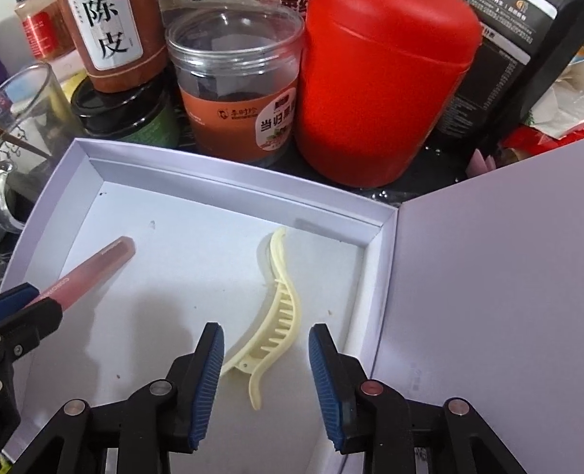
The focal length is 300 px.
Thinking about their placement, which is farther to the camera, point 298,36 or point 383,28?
point 298,36

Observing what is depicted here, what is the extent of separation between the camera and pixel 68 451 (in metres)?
0.039

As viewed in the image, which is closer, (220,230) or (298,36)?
(298,36)

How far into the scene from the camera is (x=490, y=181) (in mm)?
109

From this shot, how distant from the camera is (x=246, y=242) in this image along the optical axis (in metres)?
0.199

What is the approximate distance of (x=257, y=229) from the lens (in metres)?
0.203

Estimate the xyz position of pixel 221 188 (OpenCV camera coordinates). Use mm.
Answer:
(-45, -31, 182)

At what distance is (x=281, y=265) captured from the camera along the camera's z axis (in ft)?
0.576

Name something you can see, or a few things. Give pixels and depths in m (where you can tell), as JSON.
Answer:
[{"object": "black jar", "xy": [124, 113], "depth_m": 0.161}, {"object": "orange label", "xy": [224, 125], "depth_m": 0.176}, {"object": "brown jar", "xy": [113, 17]}, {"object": "white open box", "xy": [79, 150], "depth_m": 0.168}, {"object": "box lid", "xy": [512, 271], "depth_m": 0.086}, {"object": "red canister", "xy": [383, 69], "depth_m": 0.128}]

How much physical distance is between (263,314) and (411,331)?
0.097 metres

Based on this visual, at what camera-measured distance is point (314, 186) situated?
159mm

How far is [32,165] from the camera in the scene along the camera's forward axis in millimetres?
135

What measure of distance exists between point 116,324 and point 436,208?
0.205 meters

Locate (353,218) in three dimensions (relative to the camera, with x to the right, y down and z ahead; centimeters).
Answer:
(3.7, -1.2, 17.6)

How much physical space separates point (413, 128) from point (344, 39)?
71mm

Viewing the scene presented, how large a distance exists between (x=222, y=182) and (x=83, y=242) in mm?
122

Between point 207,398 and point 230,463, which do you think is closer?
point 207,398

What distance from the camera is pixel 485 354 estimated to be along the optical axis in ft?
0.267
